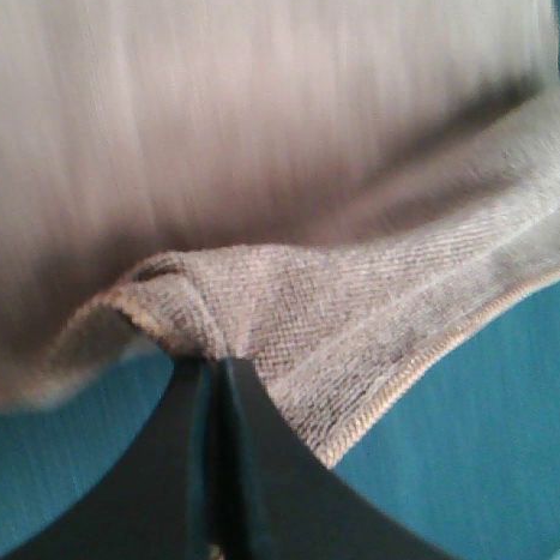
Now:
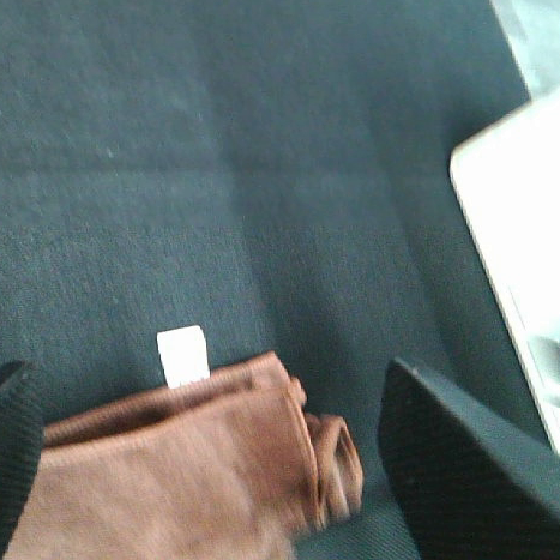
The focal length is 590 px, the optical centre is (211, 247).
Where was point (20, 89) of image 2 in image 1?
out of view
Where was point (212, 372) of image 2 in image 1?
out of view
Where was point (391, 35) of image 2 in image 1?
out of view
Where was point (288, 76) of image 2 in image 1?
out of view
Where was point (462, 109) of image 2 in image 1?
out of view
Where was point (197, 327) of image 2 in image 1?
out of view
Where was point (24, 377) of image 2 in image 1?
on the gripper
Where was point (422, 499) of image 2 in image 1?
on the gripper
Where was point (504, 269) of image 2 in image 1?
out of view
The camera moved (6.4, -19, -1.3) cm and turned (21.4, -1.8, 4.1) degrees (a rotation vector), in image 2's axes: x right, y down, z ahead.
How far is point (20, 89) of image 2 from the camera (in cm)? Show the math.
Match in image 1: out of view, so can't triangulate
Estimated depth ≈ 32.0 cm
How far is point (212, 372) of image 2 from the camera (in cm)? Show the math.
Match in image 1: out of view, so can't triangulate
Estimated depth ≈ 32.7 cm
